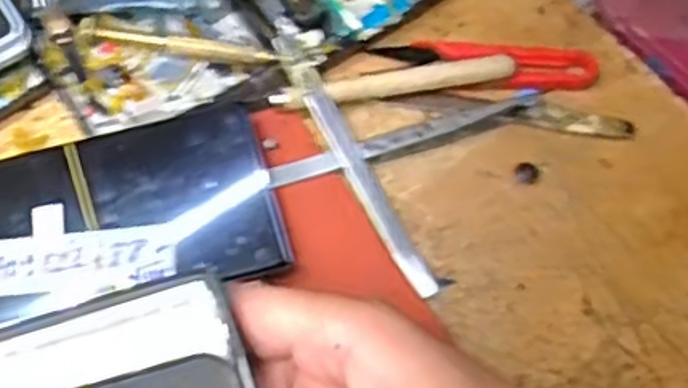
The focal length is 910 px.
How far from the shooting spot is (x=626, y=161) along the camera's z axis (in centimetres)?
42.7

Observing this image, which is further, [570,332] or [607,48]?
[607,48]

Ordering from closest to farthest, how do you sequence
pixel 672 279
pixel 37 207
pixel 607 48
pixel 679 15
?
1. pixel 37 207
2. pixel 672 279
3. pixel 607 48
4. pixel 679 15

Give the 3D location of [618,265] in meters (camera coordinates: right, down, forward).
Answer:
(0.110, 0.029, 0.407)

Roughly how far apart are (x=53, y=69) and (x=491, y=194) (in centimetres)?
20.6

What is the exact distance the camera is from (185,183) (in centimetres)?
37.4

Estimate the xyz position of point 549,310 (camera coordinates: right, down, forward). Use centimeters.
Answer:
(8.1, 4.7, 39.7)

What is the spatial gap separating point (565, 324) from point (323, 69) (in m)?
0.15

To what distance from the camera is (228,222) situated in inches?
14.42

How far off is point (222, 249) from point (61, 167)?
78 mm

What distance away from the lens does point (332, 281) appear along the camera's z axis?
38.9 centimetres

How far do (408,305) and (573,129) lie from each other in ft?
0.37

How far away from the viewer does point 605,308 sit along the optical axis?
39.8cm

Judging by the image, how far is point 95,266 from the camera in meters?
0.36

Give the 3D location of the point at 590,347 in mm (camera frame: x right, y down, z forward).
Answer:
(95, 60, 391)

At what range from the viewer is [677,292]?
406mm

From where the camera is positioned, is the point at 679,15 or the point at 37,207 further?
the point at 679,15

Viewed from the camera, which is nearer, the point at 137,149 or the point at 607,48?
the point at 137,149

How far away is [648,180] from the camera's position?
42.5cm

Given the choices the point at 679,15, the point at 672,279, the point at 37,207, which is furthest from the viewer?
the point at 679,15

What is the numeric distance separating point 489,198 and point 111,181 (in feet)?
0.54

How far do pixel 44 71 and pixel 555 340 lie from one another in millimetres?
252

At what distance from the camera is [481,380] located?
0.899ft
